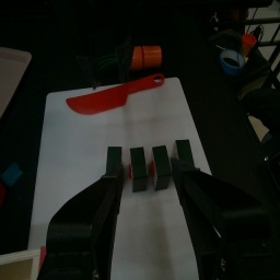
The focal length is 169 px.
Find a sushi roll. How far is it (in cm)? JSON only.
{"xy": [161, 164], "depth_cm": 21.8}
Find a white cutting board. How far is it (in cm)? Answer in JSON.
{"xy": [78, 143], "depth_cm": 26.9}
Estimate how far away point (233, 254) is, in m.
0.067
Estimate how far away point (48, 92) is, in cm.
31.5
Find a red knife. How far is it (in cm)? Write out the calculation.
Location: (110, 100)
Edge pixels: (71, 109), (163, 83)
Span in the image = sqrt((163 - 71)**2 + (109 - 83)**2) = 96 px
Real span ~ 17.5 cm
Distance = focal length * real span / span in the image = 169 * 17.5 / 96 = 30.8 cm
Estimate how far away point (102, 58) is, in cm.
35.2
